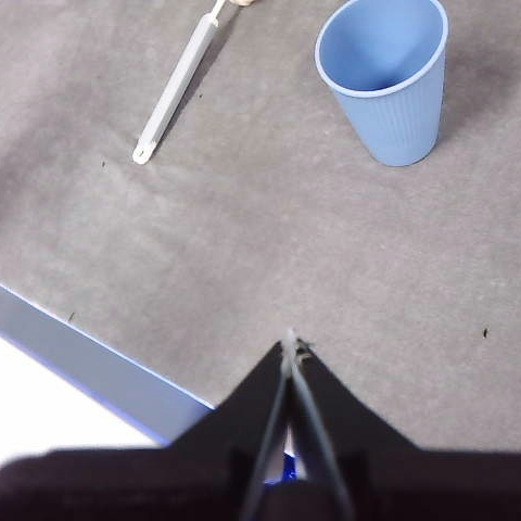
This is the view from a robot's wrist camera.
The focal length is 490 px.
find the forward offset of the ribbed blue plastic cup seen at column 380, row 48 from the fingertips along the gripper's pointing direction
27.4 centimetres
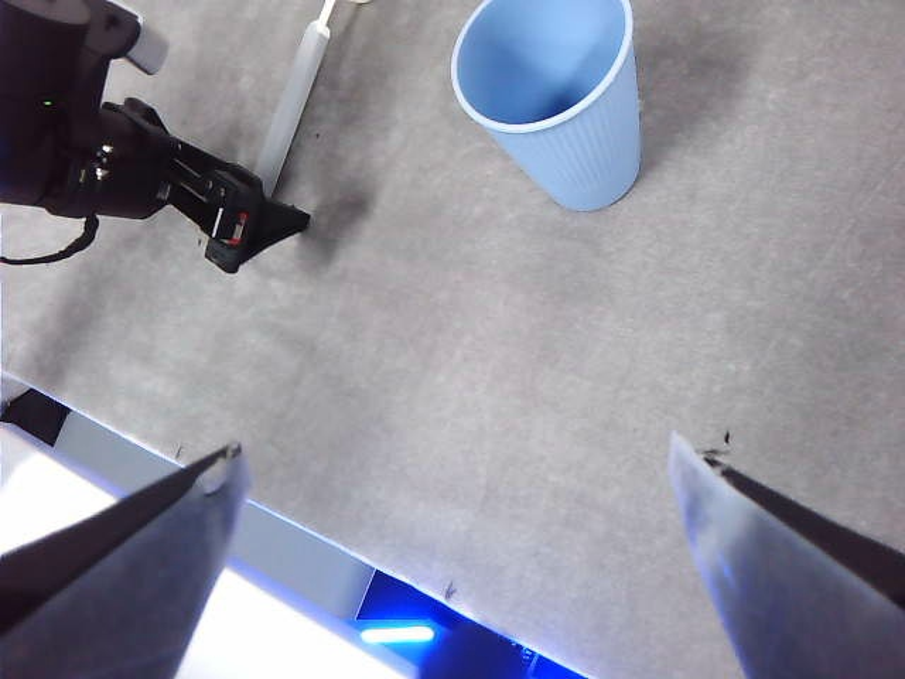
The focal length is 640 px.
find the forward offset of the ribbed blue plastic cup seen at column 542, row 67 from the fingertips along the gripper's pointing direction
25.4 centimetres
